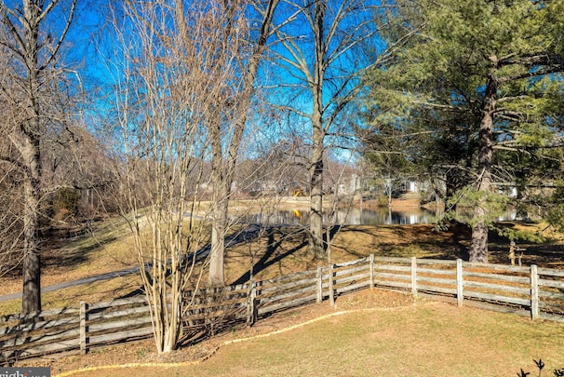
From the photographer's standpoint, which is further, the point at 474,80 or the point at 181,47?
the point at 474,80

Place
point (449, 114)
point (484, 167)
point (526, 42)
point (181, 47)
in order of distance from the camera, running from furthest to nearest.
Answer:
point (449, 114), point (484, 167), point (526, 42), point (181, 47)

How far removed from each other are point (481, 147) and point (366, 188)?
4.97m

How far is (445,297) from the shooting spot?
9607 mm

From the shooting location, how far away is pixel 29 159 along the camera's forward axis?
9.34 m

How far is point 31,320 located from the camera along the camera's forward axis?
22.9ft

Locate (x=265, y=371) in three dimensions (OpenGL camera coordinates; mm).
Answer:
(-251, -2830, -5971)

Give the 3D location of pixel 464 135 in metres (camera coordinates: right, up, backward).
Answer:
(7.71, 2.24, -16.30)

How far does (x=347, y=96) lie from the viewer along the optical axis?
625 inches

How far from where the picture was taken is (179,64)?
6560mm

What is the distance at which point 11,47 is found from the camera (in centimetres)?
887

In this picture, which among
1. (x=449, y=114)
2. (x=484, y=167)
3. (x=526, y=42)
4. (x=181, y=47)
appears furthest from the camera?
(x=449, y=114)

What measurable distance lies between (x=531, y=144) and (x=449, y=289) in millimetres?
4857

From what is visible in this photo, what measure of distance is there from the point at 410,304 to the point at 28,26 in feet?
38.2

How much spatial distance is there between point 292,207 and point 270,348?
4137 centimetres

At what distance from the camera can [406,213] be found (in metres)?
46.7

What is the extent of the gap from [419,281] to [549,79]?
6.89 meters

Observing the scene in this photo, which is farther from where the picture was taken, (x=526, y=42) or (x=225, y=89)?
(x=526, y=42)

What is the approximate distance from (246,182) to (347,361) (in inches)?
179

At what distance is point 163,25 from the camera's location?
6587 millimetres

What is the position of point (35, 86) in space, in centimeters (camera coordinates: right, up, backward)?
(-550, 229, -869)

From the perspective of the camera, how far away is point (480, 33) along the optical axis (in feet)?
30.2

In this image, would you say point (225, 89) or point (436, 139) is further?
point (436, 139)
